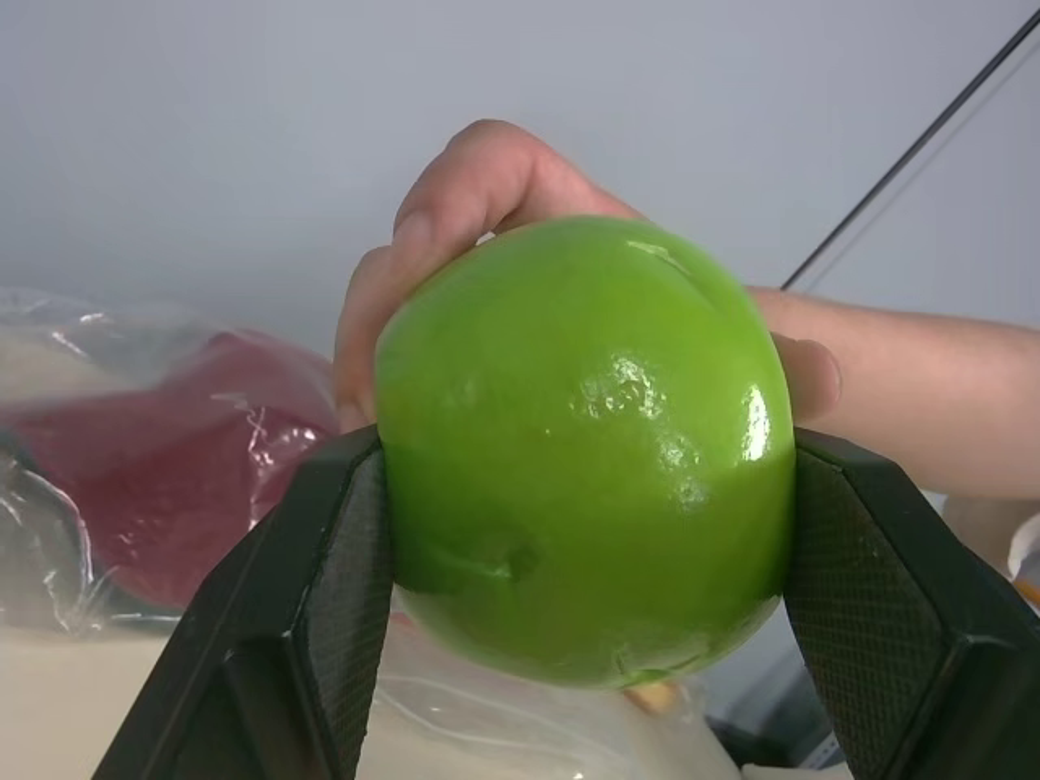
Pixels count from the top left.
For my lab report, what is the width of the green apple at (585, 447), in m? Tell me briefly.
To fit around the green apple at (585, 447), the fingers should spread 0.057 meters.
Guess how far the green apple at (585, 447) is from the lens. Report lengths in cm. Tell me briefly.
The distance between the lens and the green apple at (585, 447) is 8.2 centimeters.
